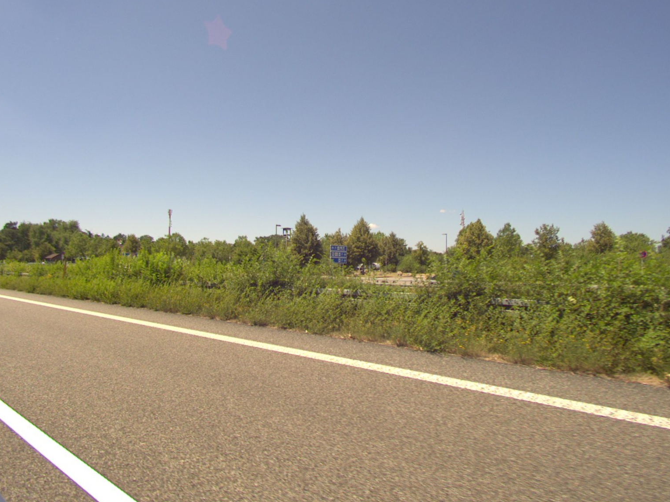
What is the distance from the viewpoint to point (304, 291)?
1034 centimetres

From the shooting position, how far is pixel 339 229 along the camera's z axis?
197ft

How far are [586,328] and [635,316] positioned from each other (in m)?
0.63

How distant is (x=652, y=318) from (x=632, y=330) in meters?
0.28

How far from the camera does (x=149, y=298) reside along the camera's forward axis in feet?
41.1

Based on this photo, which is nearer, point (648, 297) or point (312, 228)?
point (648, 297)

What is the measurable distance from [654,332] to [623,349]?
2.01 ft

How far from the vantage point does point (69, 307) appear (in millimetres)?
13323

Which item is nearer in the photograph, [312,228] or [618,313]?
[618,313]

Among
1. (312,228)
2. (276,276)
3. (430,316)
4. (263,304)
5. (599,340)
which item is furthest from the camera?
(312,228)

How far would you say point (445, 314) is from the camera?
796cm

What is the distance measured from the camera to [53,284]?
720 inches

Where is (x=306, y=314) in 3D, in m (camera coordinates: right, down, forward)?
(-0.65, 1.36, 9.65)

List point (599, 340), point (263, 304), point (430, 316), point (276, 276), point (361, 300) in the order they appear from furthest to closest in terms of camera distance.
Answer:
point (276, 276)
point (263, 304)
point (361, 300)
point (430, 316)
point (599, 340)

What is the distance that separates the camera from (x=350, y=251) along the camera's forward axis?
59.4 m

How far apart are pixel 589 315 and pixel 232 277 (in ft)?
29.5

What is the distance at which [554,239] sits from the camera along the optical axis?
4509 centimetres

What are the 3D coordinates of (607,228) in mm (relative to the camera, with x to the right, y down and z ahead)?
(36915, -3021, 61277)

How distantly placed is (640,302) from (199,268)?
35.6 feet

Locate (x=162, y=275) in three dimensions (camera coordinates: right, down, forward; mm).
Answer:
(-5760, 803, 14328)

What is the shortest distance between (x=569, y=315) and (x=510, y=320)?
2.95 feet

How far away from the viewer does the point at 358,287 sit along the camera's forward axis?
973 cm

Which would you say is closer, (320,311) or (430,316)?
(430,316)
